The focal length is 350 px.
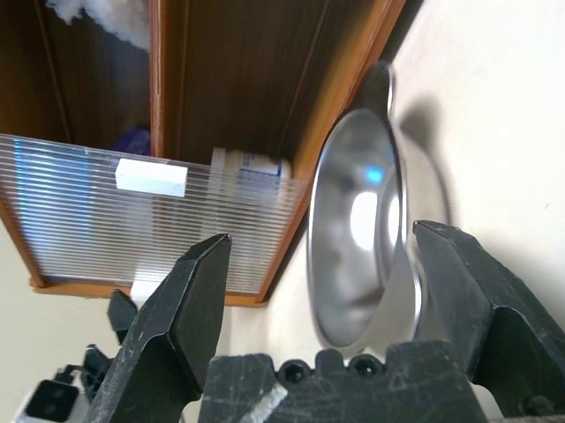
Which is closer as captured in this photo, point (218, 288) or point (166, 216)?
point (218, 288)

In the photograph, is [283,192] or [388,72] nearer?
[388,72]

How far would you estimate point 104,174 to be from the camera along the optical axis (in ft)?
1.126

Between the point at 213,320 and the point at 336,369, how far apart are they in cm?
3.7

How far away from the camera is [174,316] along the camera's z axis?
68 mm

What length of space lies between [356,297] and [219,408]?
6.80 inches

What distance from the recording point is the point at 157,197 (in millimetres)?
370

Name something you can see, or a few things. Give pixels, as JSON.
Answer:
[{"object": "blue-printed label", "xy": [250, 165]}]

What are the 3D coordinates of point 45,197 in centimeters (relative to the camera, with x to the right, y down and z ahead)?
(-24.7, -1.5, 36.0)

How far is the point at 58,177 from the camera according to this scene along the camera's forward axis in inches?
13.52

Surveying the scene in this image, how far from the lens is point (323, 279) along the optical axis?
24.1cm

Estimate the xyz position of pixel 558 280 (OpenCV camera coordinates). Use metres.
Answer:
(0.085, 0.021, 0.103)

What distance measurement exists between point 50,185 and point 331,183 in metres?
0.291

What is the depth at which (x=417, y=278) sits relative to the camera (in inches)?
4.45

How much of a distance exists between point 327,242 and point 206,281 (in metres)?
0.174

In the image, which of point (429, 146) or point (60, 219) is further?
point (60, 219)

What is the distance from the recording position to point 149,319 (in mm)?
69

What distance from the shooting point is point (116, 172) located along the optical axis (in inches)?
13.45
